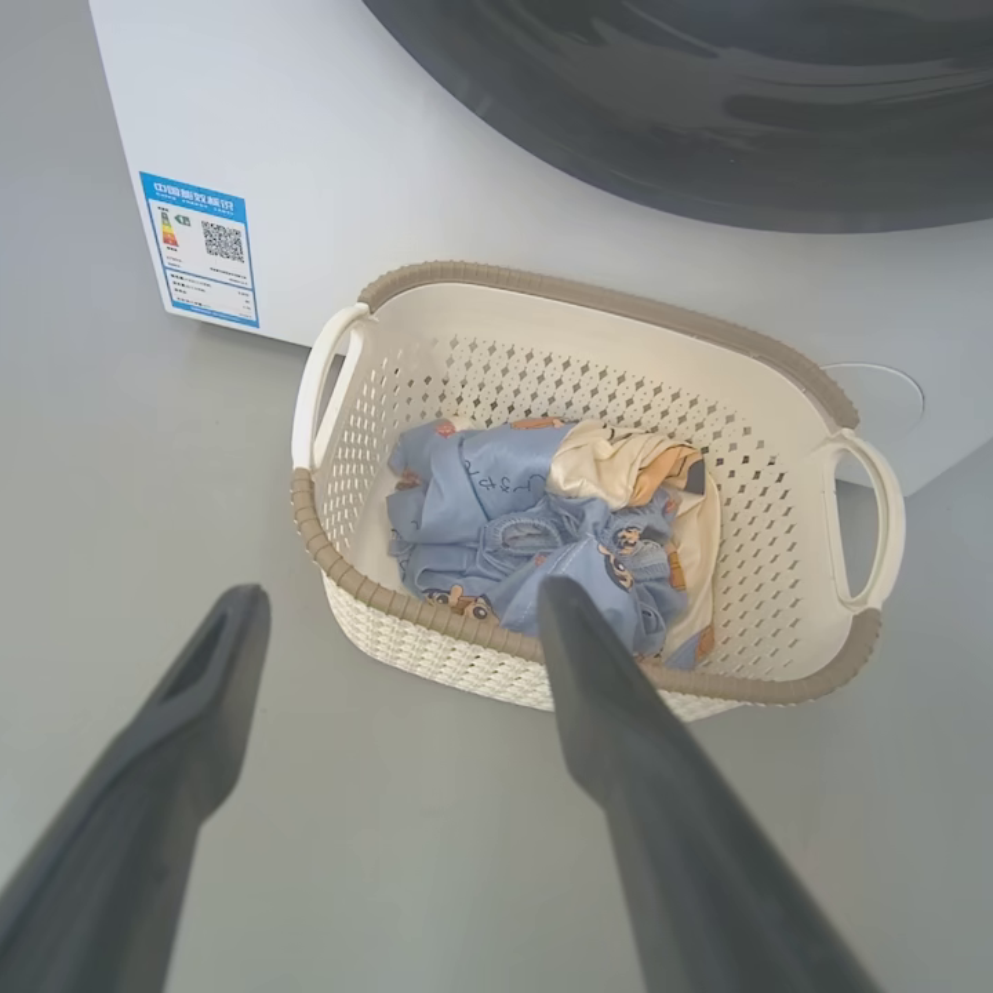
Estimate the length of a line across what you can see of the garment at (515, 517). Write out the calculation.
True size ≈ 20.3 cm
Endpoints: (396, 492), (713, 561)
Size in the image = √((713 - 396)² + (561 - 492)²) = 324 px
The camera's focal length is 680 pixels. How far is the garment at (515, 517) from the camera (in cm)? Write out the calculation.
Depth = focal length × true size / size in the image = 680 × 20.3 / 324 = 42.6 cm
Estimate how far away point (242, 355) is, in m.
0.512
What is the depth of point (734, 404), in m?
0.413
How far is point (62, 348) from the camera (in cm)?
49.5
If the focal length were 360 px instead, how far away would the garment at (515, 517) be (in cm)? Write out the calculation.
Depth = focal length × true size / size in the image = 360 × 20.3 / 324 = 22.6 cm
